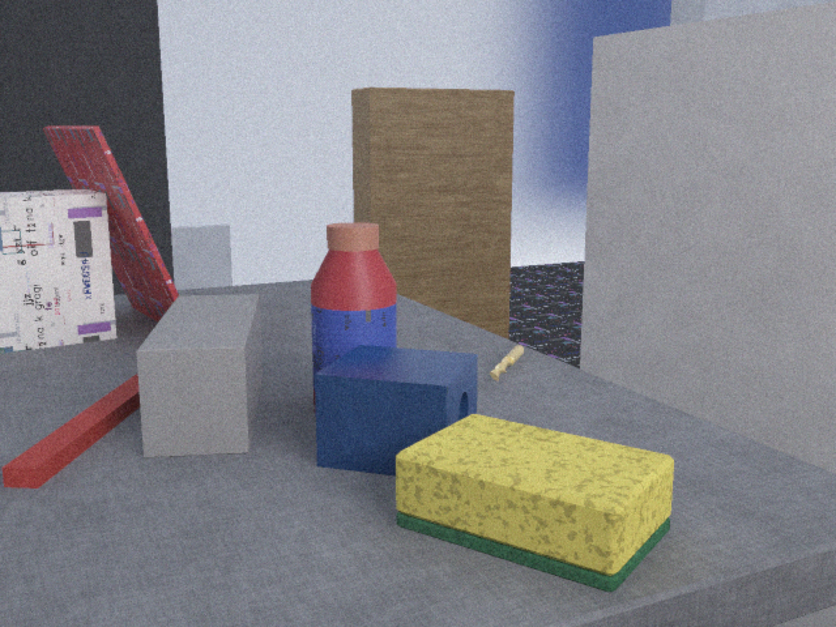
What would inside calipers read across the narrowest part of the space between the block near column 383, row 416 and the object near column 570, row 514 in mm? 6 mm
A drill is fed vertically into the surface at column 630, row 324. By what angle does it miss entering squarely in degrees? 90°
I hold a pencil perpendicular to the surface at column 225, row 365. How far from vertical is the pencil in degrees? 90°
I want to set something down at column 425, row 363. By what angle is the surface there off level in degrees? 0°
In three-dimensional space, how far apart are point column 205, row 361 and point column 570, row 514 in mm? 209 mm
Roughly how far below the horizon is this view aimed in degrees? 12°
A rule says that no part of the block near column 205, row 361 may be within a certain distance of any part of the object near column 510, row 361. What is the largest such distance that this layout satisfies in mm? 151 mm
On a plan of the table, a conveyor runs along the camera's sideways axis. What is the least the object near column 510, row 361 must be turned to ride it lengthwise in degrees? 71°
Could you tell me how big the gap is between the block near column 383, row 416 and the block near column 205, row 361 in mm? 41 mm
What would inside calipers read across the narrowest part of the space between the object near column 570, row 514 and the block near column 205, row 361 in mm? 111 mm
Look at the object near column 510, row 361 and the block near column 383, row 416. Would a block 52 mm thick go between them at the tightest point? Yes
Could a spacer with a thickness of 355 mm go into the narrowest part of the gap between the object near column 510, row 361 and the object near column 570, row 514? No
